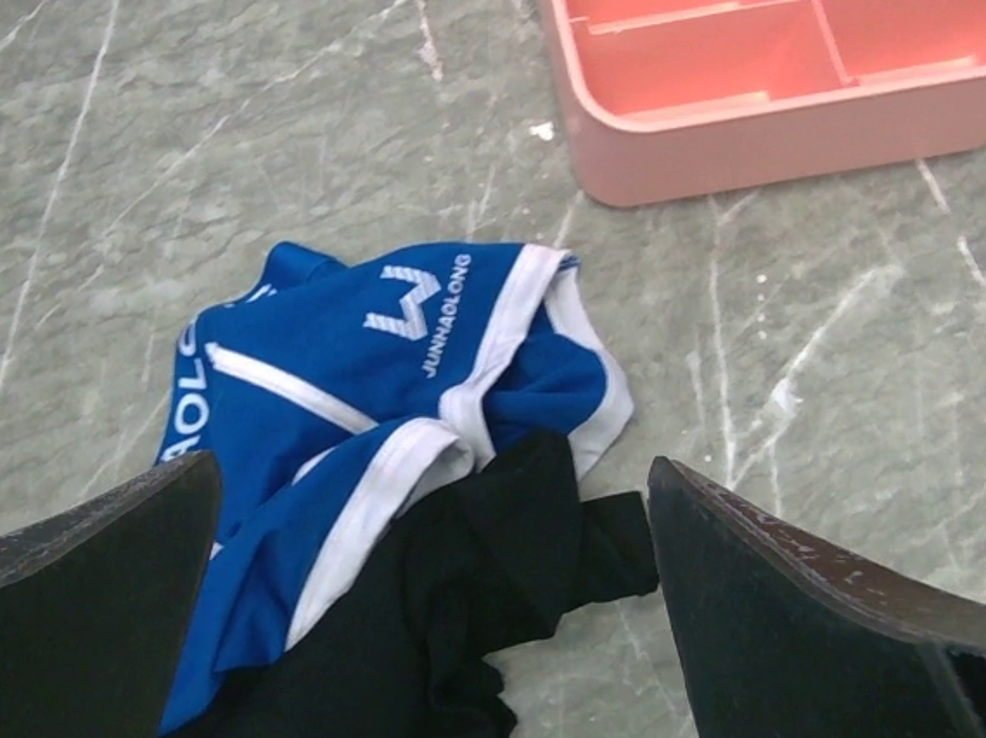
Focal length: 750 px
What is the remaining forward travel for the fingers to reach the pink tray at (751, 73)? 27.1 cm
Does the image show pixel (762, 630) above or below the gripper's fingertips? below
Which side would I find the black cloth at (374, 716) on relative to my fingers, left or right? left
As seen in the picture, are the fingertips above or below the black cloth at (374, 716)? above
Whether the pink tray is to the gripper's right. yes
